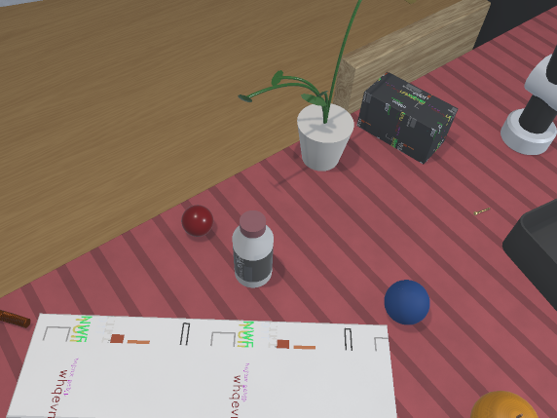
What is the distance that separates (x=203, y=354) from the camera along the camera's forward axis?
0.889 ft

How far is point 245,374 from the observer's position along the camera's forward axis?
0.870 ft

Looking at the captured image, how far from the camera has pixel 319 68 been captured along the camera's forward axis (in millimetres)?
2290

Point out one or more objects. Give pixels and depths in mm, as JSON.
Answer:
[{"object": "box", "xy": [204, 385], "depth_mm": 261}, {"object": "ball", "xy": [407, 302], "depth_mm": 582}, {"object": "bottle", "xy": [252, 249], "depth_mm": 576}]

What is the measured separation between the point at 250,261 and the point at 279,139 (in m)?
1.465

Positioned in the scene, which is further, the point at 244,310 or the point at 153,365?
the point at 244,310

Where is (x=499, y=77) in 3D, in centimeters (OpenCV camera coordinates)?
(40.2, -24.0, 91.5)

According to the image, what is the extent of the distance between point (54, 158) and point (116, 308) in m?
1.482

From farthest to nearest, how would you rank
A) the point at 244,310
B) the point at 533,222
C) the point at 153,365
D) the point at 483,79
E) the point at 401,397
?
the point at 483,79 → the point at 533,222 → the point at 244,310 → the point at 401,397 → the point at 153,365

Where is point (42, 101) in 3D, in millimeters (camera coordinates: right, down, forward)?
(-975, -442, 2094)

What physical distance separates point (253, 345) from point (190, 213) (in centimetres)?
40.2

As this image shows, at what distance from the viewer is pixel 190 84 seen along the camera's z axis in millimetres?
2194

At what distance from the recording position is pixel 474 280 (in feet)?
2.168

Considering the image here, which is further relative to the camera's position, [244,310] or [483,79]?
[483,79]

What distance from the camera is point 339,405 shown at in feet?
0.844

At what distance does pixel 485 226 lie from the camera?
28.10 inches

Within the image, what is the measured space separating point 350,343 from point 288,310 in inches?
13.92

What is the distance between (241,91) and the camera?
218.0 centimetres
